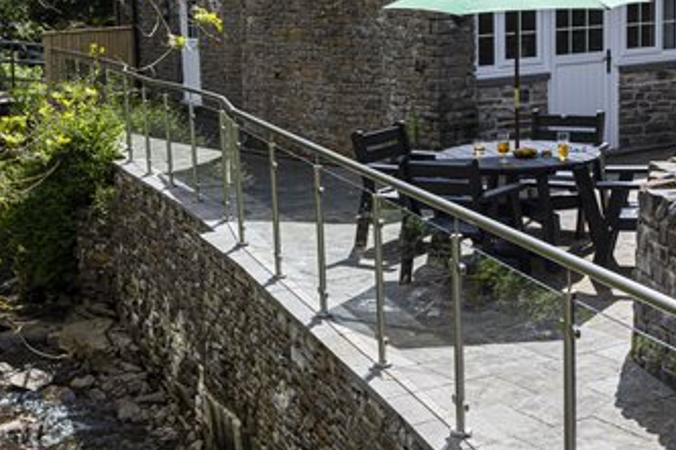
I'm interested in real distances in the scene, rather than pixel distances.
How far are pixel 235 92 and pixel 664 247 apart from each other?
1299cm

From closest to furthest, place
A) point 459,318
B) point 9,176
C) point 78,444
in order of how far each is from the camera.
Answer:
point 459,318 < point 78,444 < point 9,176

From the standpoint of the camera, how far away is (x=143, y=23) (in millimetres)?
23090

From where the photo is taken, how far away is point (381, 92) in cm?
1504

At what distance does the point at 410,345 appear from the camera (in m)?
7.06

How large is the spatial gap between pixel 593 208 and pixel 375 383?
3467mm

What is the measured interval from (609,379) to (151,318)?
10118 millimetres

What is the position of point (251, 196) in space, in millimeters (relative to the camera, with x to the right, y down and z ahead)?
(-837, -275, 10790)

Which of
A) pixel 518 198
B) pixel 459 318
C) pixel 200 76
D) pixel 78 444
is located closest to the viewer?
pixel 459 318

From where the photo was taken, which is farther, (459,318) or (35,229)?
(35,229)

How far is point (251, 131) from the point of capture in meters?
10.8

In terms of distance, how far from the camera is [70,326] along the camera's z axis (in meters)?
15.8

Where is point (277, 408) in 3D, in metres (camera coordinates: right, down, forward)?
(-0.52, 1.57, 9.69)

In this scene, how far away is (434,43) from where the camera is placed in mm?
13787

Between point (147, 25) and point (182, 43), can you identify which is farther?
point (147, 25)

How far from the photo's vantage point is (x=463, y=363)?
6223mm

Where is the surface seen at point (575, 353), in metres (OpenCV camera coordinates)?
(1.05, 0.57, 5.12)

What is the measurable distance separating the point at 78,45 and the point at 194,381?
12113mm

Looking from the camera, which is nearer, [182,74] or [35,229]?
[35,229]

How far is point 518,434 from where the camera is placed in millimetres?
5796

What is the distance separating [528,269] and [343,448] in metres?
3.03

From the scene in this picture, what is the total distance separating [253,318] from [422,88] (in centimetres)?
495

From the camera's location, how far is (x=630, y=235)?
11.5m
